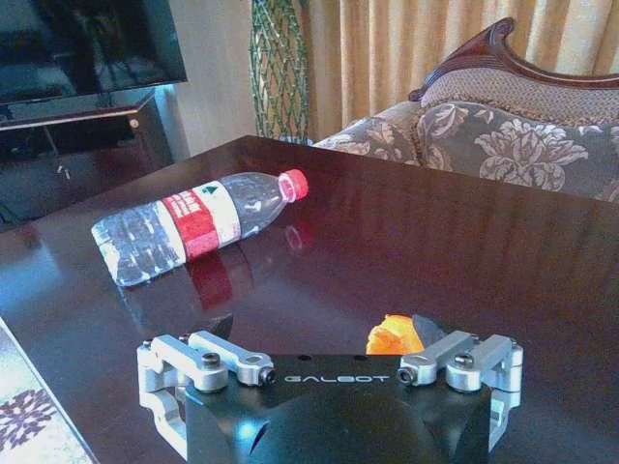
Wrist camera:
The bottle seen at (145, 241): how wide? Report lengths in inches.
Approximately 2 inches.

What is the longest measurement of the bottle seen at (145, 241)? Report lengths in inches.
Roughly 8 inches at its longest.

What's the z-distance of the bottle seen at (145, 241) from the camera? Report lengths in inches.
12 inches from the camera.

